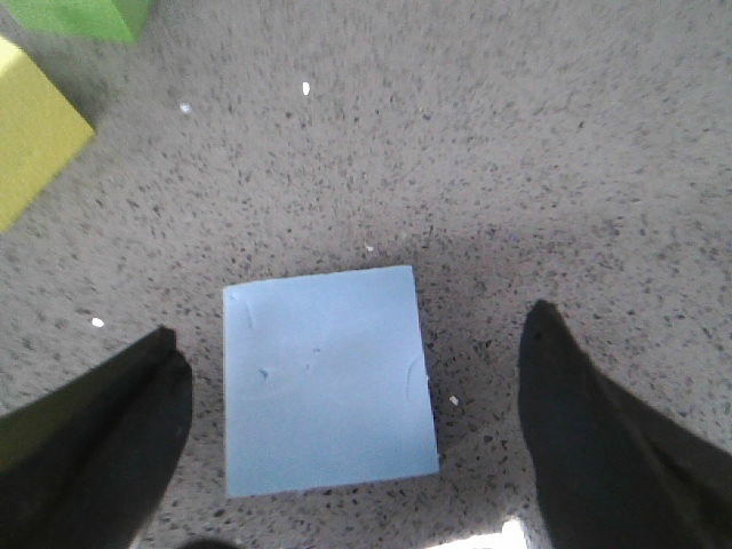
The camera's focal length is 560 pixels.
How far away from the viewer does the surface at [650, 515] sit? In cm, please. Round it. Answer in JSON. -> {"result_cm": 7}
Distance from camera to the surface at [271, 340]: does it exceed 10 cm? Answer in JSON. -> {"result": true}
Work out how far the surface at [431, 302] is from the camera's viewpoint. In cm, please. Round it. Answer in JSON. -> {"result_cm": 23}
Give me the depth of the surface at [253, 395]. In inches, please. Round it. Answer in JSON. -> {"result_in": 6}
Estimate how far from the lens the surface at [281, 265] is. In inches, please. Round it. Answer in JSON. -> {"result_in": 9}
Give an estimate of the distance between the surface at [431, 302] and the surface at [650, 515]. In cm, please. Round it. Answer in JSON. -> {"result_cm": 16}
